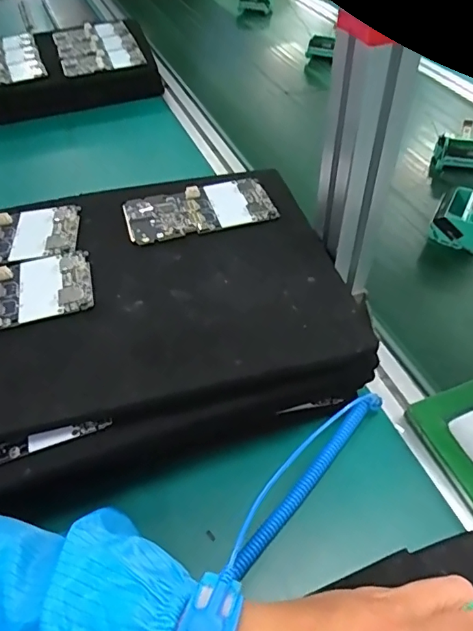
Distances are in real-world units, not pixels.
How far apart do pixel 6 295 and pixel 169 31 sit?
1224 mm

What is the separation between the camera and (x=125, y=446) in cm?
32.2

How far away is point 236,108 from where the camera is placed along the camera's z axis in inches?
47.02

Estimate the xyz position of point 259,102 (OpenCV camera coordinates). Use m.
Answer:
(0.056, -0.513, 1.152)

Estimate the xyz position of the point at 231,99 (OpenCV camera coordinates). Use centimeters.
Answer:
(-1.2, -53.9, 119.5)

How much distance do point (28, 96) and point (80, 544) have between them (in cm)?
71.8

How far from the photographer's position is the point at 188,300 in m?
0.367

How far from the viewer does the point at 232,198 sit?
0.440 m

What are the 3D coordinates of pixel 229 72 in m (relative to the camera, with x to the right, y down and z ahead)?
(-0.017, -0.605, 1.191)

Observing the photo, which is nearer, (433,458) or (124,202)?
(433,458)

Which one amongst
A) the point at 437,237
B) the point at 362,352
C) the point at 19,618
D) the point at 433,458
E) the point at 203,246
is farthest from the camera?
the point at 437,237

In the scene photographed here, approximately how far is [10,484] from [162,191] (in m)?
0.284

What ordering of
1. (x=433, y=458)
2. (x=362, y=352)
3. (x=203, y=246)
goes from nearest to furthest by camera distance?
(x=362, y=352) → (x=433, y=458) → (x=203, y=246)

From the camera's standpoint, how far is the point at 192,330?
1.137 ft

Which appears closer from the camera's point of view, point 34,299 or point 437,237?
point 34,299

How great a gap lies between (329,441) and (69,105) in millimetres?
689

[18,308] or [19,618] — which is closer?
[19,618]

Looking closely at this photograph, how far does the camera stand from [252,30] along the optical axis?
113.3 cm

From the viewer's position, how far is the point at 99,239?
0.408m

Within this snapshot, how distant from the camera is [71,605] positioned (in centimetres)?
23.1

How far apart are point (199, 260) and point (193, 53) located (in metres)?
1.059

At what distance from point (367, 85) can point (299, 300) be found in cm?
15.0

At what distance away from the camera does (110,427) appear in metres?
0.314
